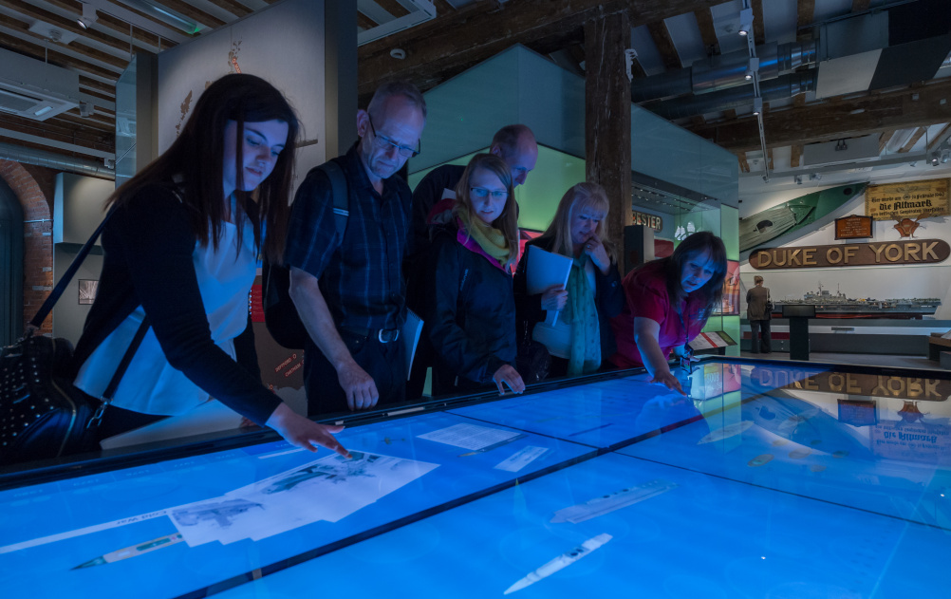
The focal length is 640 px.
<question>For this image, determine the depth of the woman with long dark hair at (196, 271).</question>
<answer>I'd estimate 143.7 centimeters.</answer>
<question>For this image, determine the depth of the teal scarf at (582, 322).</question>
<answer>I'd estimate 252.3 centimeters.</answer>
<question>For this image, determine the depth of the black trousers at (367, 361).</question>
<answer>I'd estimate 189.1 centimeters.</answer>
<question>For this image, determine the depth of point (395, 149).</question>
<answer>I'd estimate 186.8 centimeters.</answer>
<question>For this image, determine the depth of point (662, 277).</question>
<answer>I'd estimate 251.9 centimeters.</answer>
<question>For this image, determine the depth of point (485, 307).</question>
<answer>I'd estimate 213.9 centimeters.</answer>
